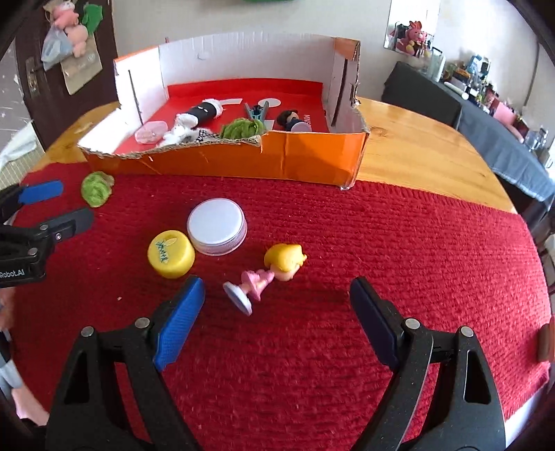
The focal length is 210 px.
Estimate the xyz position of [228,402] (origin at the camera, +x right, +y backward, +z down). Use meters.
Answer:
(-0.024, -0.078, 0.093)

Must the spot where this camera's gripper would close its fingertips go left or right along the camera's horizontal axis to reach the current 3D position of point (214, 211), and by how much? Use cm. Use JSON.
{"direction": "left", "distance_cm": 4.2}

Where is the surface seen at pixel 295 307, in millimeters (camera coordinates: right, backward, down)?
(11, -113, 48)

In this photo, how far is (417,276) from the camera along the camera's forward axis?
0.123 metres

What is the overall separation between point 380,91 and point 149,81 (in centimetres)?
126.1

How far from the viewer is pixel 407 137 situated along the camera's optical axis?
256mm

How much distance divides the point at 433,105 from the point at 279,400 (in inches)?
36.32

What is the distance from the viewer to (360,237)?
0.142 m

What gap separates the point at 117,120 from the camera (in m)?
0.195

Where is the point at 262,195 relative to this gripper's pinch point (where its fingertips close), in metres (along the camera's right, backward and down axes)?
(-0.011, -0.033, -0.056)

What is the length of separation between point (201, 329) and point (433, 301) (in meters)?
0.151

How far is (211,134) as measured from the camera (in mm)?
191

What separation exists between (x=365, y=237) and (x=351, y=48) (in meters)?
0.174

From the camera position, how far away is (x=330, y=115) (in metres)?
0.249

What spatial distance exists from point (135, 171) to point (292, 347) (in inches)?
7.72

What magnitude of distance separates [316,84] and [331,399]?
35.5 centimetres

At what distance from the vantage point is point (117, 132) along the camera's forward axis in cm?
20.2

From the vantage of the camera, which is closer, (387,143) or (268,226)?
(268,226)

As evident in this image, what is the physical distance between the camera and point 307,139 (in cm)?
12.6

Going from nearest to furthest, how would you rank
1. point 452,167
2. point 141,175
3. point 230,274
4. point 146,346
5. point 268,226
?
point 146,346
point 230,274
point 268,226
point 141,175
point 452,167

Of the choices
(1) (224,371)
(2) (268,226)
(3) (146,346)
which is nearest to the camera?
(3) (146,346)

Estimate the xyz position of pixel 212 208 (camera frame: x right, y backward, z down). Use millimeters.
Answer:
(-43, -139, -9)

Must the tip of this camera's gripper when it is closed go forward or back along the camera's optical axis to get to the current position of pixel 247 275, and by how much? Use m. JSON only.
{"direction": "back", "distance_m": 0.024}

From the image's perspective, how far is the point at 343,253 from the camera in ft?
0.439

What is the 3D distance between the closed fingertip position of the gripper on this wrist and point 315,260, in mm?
27

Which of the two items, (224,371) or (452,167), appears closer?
(224,371)

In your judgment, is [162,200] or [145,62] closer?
[162,200]
